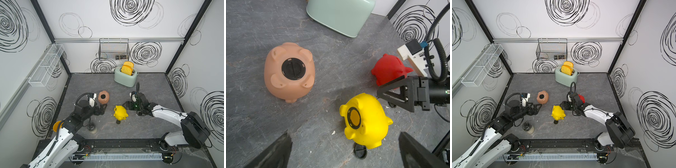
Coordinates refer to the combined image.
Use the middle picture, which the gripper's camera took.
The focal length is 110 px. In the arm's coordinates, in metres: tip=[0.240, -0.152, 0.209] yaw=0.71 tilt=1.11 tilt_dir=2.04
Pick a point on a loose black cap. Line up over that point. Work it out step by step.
Loose black cap: at (360, 151)
Where the gripper would land: (304, 147)
Error right in the image ≈ 0.143 m
Error up in the image ≈ -0.007 m
Image right, in the arm's axes = (cos(yaw), sin(yaw)) = (cos(0.71), sin(0.71)) = (0.758, 0.652)
Image up, in the arm's axes = (-sin(yaw), cos(yaw)) = (-0.652, 0.758)
Move = error right * image right + error up * image up = 0.143 * (0.758, 0.652) + (-0.007) * (-0.652, 0.758) = (0.113, 0.088) m
New position = tip + move = (0.240, -0.152) + (0.113, 0.088) = (0.353, -0.064) m
Distance to move = sqrt(0.113^2 + 0.088^2) = 0.143 m
Already lined up (within 0.02 m)? 0.143 >= 0.02, so no
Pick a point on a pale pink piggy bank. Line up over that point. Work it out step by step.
Pale pink piggy bank: at (289, 71)
Where the gripper would land: (304, 147)
Error right in the image ≈ -0.065 m
Error up in the image ≈ 0.114 m
Image right, in the arm's axes = (cos(yaw), sin(yaw)) = (cos(0.71), sin(0.71)) = (0.758, 0.652)
Image up, in the arm's axes = (-sin(yaw), cos(yaw)) = (-0.652, 0.758)
Move = error right * image right + error up * image up = -0.065 * (0.758, 0.652) + 0.114 * (-0.652, 0.758) = (-0.124, 0.044) m
New position = tip + move = (0.240, -0.152) + (-0.124, 0.044) = (0.116, -0.108) m
Distance to move = sqrt((-0.124)^2 + 0.044^2) = 0.132 m
Already lined up (within 0.02 m)? 0.132 >= 0.02, so no
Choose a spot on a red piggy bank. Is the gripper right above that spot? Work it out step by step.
Red piggy bank: at (388, 68)
Where the gripper would land: (304, 147)
Error right in the image ≈ 0.224 m
Error up in the image ≈ 0.213 m
Image right, in the arm's axes = (cos(yaw), sin(yaw)) = (cos(0.71), sin(0.71)) = (0.758, 0.652)
Image up, in the arm's axes = (-sin(yaw), cos(yaw)) = (-0.652, 0.758)
Move = error right * image right + error up * image up = 0.224 * (0.758, 0.652) + 0.213 * (-0.652, 0.758) = (0.031, 0.308) m
New position = tip + move = (0.240, -0.152) + (0.031, 0.308) = (0.271, 0.156) m
Distance to move = sqrt(0.031^2 + 0.308^2) = 0.310 m
Lined up (within 0.02 m)? 0.310 >= 0.02, so no
